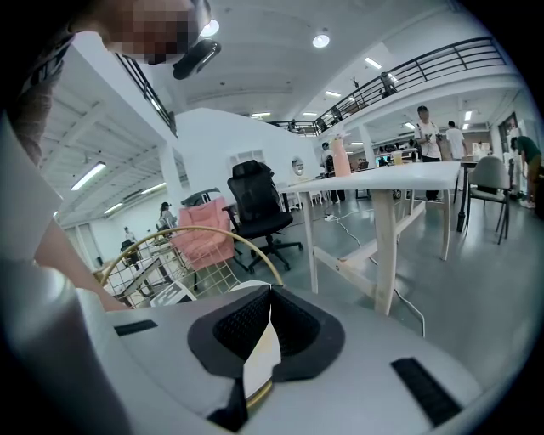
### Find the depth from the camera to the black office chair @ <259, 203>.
Maybe 148 cm.

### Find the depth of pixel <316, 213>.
Maybe 271 cm.

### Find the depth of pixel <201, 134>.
Maybe 280 cm.

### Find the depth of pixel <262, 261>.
Maybe 147 cm.

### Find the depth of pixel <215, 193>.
Maybe 215 cm.

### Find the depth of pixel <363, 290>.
Maybe 32 cm.

